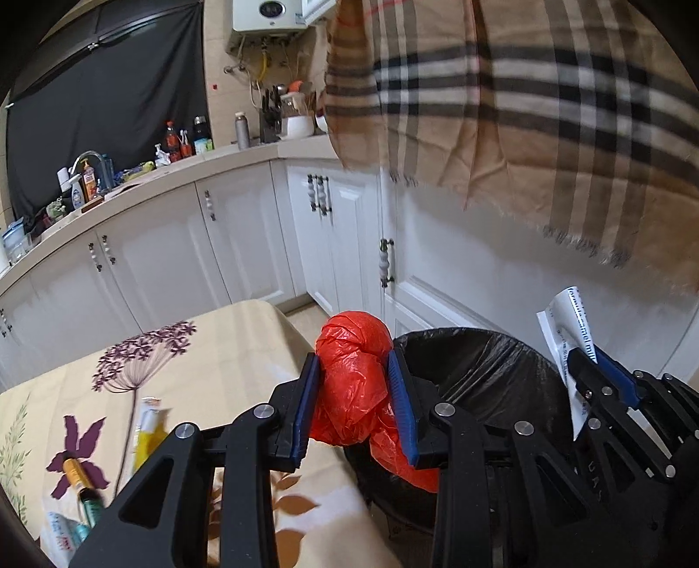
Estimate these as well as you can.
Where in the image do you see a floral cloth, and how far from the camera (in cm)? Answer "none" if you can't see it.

column 210, row 345, 25 cm

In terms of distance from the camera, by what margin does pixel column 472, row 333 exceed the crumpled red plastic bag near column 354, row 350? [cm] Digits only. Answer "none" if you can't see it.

23

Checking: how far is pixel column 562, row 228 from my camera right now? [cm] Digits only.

21

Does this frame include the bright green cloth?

nope

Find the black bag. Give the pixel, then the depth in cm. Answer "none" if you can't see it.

column 472, row 363, 34 cm

